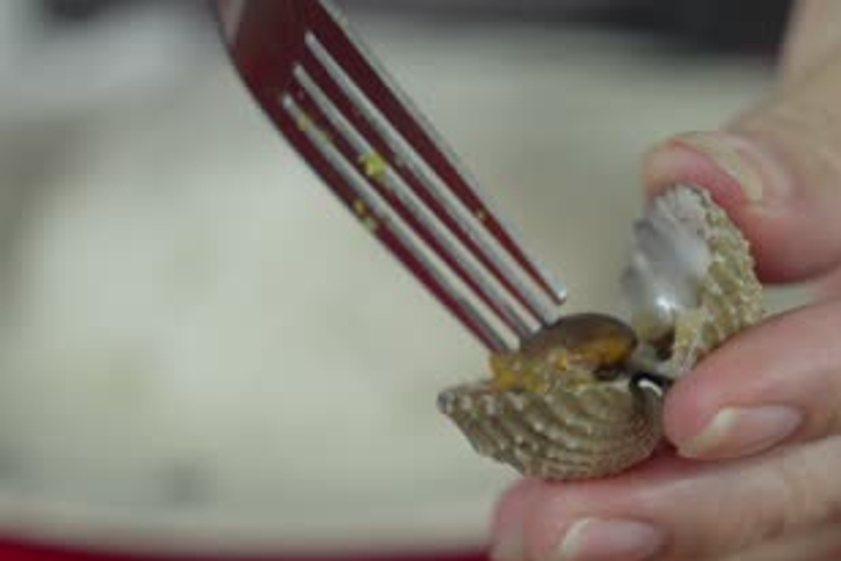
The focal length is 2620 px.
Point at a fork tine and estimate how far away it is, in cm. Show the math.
Location: (415, 211)
Edges: (295, 74), (532, 330)
Span in the image = sqrt((532 - 295)**2 + (330 - 74)**2) = 349 px
Real span ~ 4.0 cm
Distance = focal length * real span / span in the image = 2620 * 4.0 / 349 = 30.0 cm
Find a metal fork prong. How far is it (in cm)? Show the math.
Location: (425, 183)
Edges: (306, 36), (551, 319)
Span in the image = sqrt((551 - 306)**2 + (319 - 36)**2) = 374 px
Real span ~ 4.2 cm
Distance = focal length * real span / span in the image = 2620 * 4.2 / 374 = 29.4 cm
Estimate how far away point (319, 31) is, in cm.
29.0
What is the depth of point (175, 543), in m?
0.394
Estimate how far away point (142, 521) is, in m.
0.394
